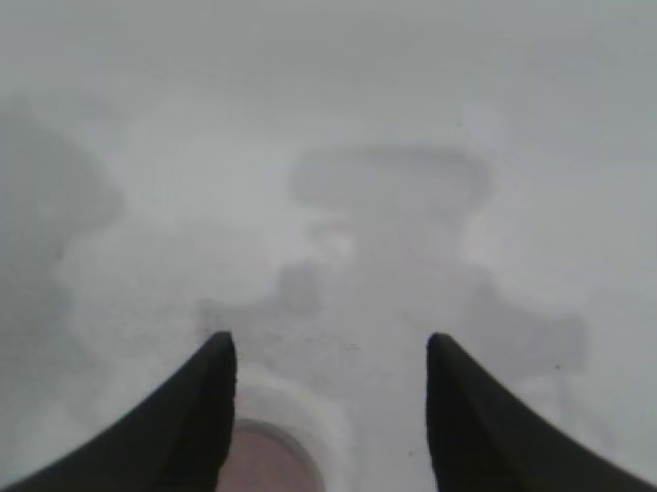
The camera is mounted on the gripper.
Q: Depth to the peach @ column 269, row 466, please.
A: 21.6 cm.
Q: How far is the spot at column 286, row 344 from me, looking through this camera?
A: 23.7 cm.
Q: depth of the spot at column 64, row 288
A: 25.0 cm.
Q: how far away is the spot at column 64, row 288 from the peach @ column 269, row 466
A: 12.2 cm.
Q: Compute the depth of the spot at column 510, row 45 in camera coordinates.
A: 22.7 cm.
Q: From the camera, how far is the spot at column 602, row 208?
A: 22.2 cm.
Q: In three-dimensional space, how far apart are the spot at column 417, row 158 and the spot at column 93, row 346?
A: 16.7 cm.
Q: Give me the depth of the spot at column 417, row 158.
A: 23.1 cm.
